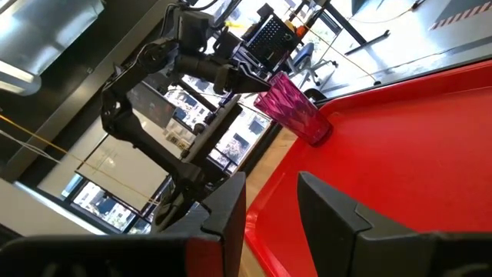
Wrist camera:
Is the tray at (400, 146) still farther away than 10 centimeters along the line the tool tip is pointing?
Yes.
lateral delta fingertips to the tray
Roughly 19.2 centimeters to the right.
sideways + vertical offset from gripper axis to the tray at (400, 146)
It's 19.2 centimeters to the right and 7.2 centimeters down.
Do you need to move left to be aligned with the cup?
No.
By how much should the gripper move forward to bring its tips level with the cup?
About 37.8 centimeters, forward only.
